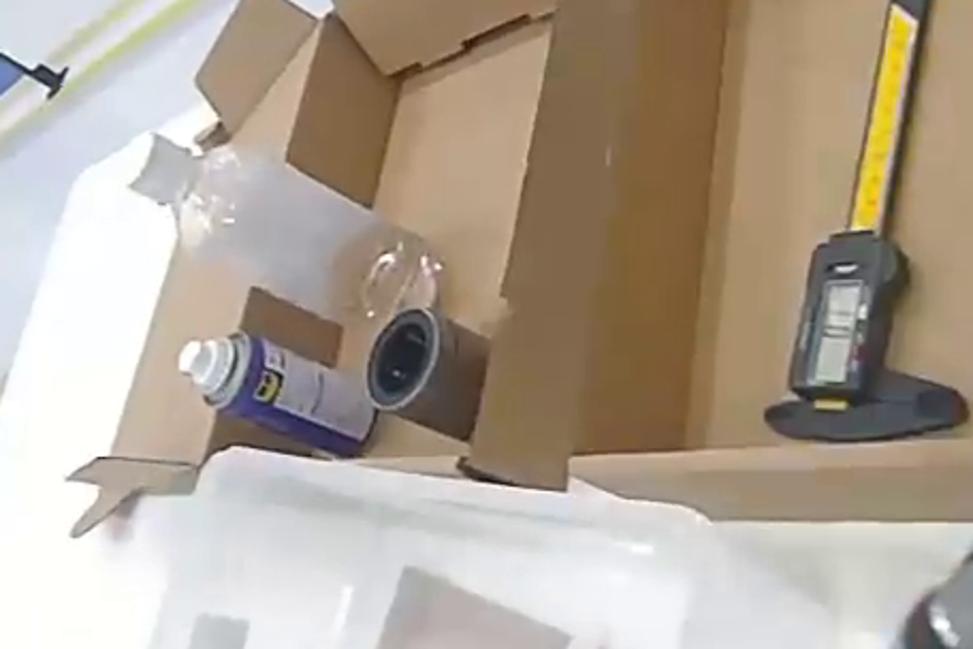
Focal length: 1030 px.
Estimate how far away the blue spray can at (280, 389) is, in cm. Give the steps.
Physical span ≈ 10.9 cm
Edge pixels: (185, 351), (371, 426)
Span in pixels = √((371 - 185)² + (426 - 351)²) = 201 px
Depth = focal length × physical span / span in pixels = 1030 × 10.9 / 201 = 55.9 cm
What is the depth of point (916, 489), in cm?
30.8
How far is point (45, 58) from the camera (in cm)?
456.9
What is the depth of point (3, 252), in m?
4.191
